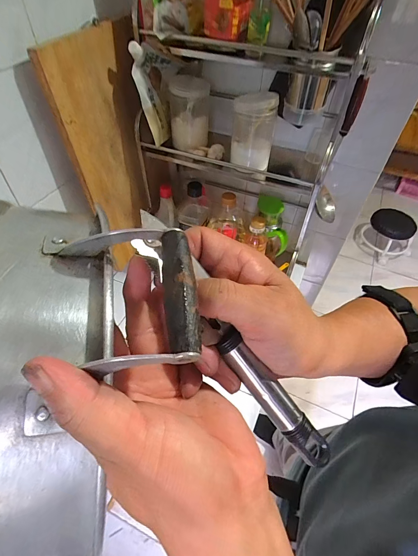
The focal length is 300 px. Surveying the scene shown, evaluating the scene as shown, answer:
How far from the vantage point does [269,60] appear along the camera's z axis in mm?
506

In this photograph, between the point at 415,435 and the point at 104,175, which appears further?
the point at 104,175

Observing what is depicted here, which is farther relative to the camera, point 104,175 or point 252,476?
point 104,175

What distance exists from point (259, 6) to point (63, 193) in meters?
0.471

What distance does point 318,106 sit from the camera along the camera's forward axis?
59.5 centimetres

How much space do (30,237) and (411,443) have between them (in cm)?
29.5

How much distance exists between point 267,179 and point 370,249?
5.576 ft

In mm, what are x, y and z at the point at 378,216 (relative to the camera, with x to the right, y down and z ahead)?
(1092, -396, 1917)

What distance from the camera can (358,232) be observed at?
83.85 inches

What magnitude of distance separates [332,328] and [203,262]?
0.108m

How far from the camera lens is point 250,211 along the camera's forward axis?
0.903 meters

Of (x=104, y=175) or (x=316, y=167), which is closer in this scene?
(x=104, y=175)

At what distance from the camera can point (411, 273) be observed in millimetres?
2049

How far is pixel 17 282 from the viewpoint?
152 millimetres

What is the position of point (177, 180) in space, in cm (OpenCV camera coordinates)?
(-9.2, -28.1, 86.2)

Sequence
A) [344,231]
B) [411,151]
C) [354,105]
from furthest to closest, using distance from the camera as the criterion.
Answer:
[411,151]
[344,231]
[354,105]

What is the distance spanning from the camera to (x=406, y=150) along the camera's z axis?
2162 mm

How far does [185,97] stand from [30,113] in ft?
0.928

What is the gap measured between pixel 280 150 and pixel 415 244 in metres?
1.886

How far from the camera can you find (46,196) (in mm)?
585

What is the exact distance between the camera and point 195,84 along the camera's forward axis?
2.033ft

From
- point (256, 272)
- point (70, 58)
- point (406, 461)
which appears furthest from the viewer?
point (70, 58)

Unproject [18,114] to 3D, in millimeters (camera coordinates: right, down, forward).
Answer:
(-313, -270, 490)
